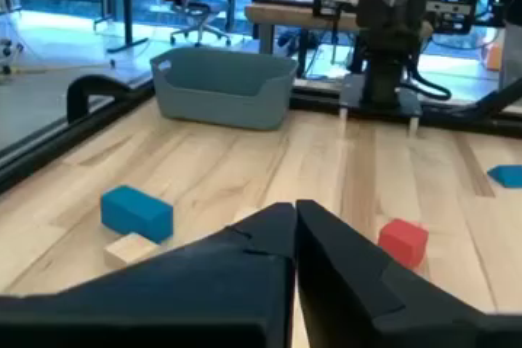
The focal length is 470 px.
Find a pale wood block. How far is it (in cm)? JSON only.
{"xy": [131, 249], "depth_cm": 37.2}
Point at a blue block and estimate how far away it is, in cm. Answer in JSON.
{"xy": [134, 213], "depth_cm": 39.2}
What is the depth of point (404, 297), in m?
0.062
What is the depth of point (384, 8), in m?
0.520
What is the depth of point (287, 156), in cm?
58.7
